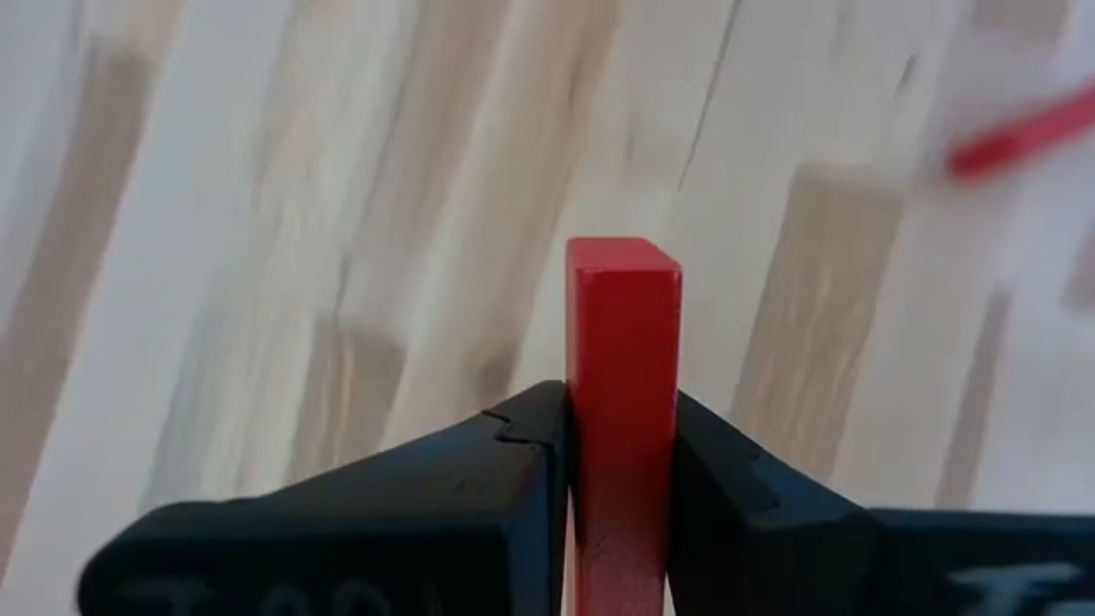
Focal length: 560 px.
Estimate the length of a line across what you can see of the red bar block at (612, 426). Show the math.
Physical span ≈ 1.4 cm
Endpoints: (577, 426), (674, 426)
Span in the image = 674 − 577 = 97 px
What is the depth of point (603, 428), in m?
0.079
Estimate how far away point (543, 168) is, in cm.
22.8
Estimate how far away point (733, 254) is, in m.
0.227
